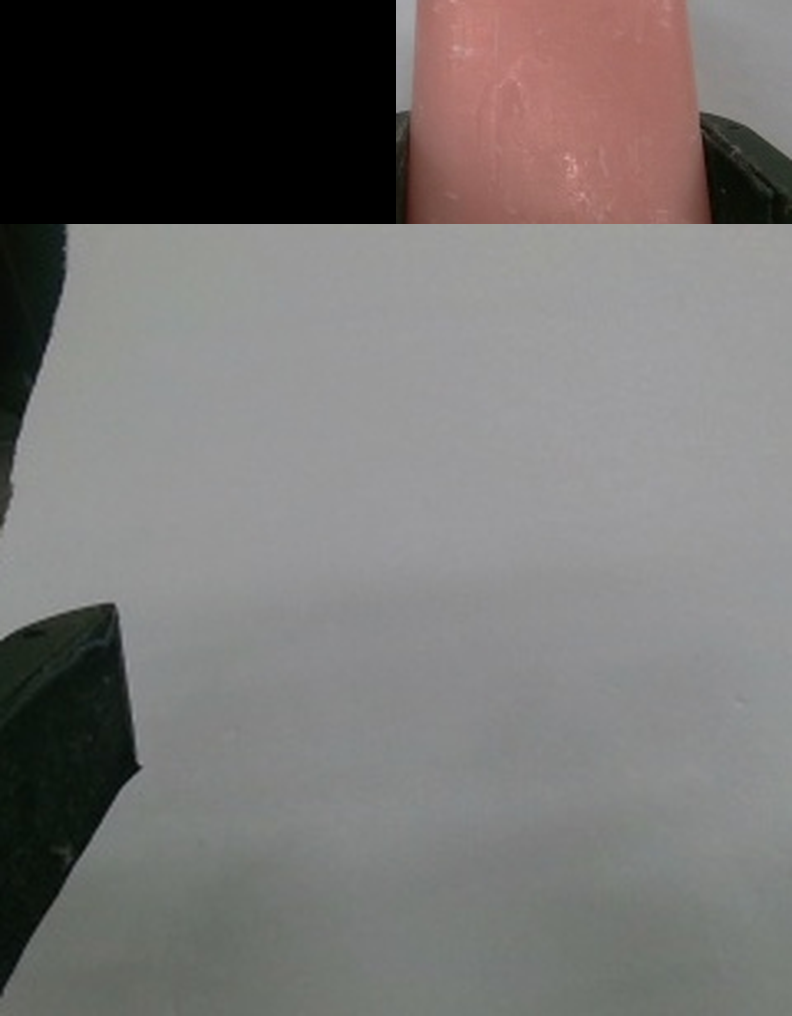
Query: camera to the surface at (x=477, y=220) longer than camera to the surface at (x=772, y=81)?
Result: no
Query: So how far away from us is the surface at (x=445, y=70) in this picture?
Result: 3.0 inches
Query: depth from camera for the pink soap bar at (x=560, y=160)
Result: 3.0 inches
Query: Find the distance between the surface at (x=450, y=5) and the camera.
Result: 3.1 inches
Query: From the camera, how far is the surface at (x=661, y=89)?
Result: 3.2 inches
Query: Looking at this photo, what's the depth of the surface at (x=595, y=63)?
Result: 3.1 inches
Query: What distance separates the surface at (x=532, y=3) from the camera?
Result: 3.2 inches
